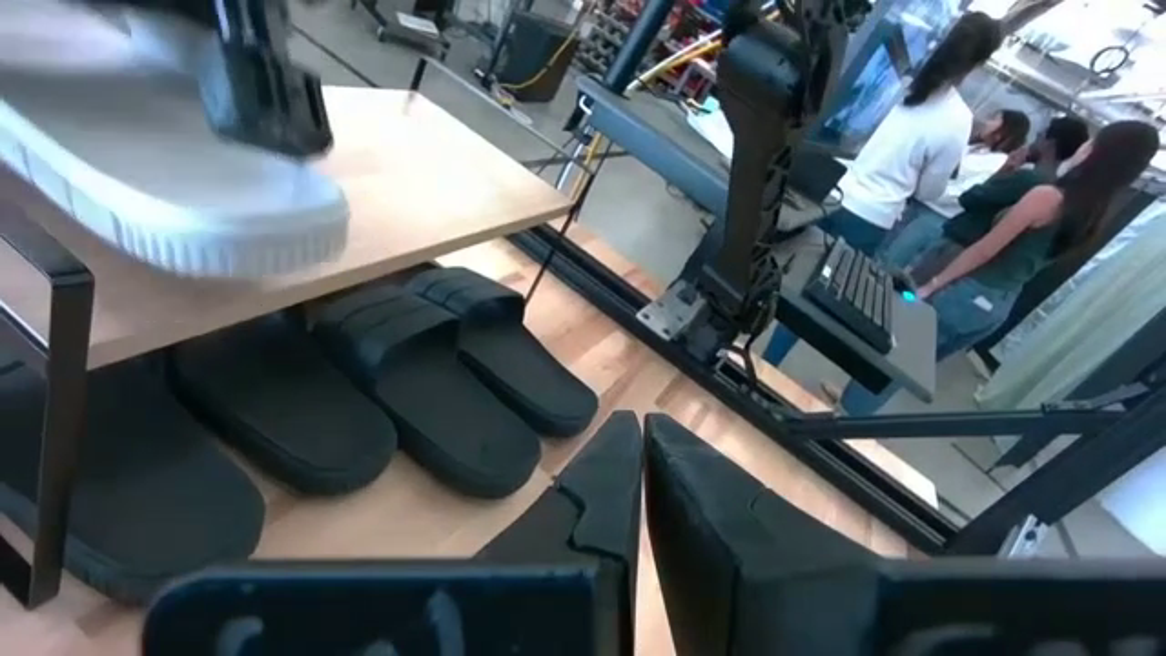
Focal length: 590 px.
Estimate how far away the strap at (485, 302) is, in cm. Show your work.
Physical size ≈ 9.9 cm
Opposite edges: (422, 273), (521, 319)
Size in pixels = √((521 − 422)² + (319 − 273)²) = 109 px
Depth = focal length × physical size ÷ size in pixels = 590 × 9.9 ÷ 109 = 53.6 cm
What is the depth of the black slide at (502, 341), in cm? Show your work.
Physical size ≈ 19.2 cm
Opposite edges: (447, 268), (572, 434)
Size in pixels = √((572 − 447)² + (434 − 268)²) = 208 px
Depth = focal length × physical size ÷ size in pixels = 590 × 19.2 ÷ 208 = 54.5 cm
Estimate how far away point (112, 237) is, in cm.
21.0
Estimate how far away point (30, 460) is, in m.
0.281
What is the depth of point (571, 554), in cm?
5.8
